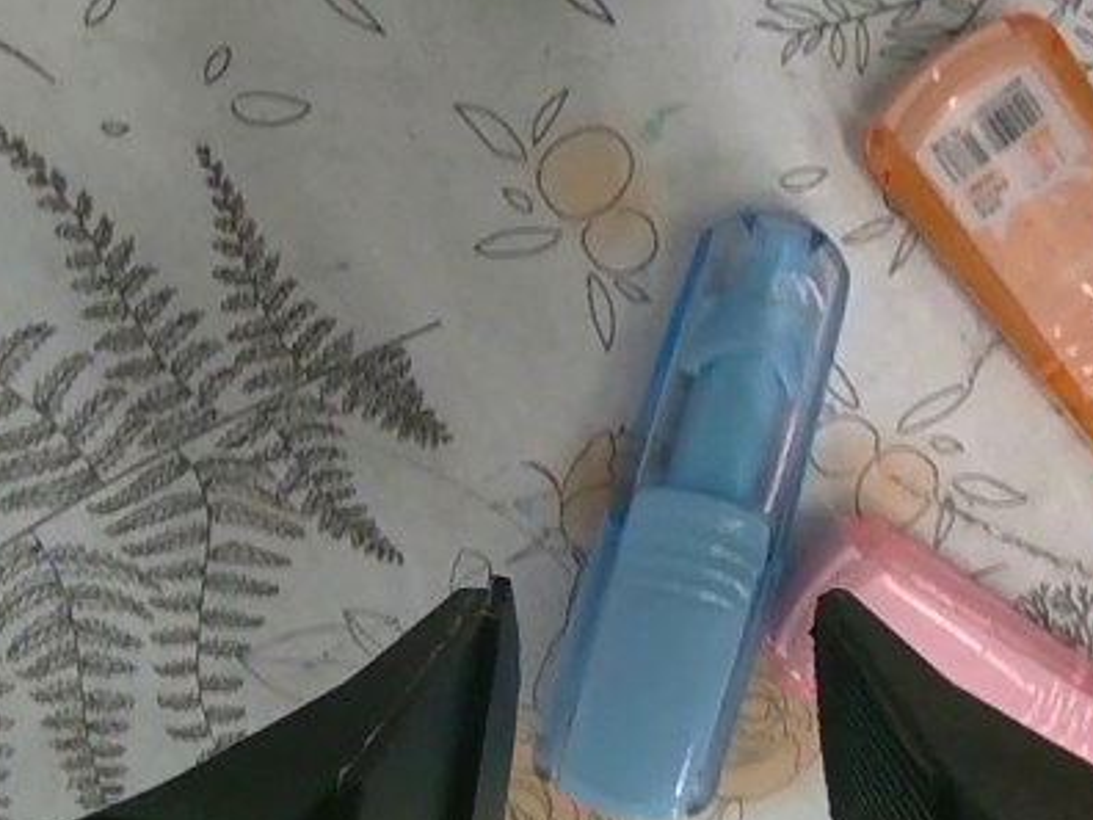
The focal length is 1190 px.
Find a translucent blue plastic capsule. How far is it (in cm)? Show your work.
Location: (719, 443)
Edge pixels: (605, 812), (789, 213)
Span in the image = √((789 − 605)² + (812 − 213)²) = 627 px
Actual span ≈ 8.4 cm
Distance from the camera = focal length × actual span ÷ span in the image = 1190 × 8.4 ÷ 627 = 15.9 cm
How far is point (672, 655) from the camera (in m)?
0.158
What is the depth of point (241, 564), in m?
0.169
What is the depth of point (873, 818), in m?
0.099
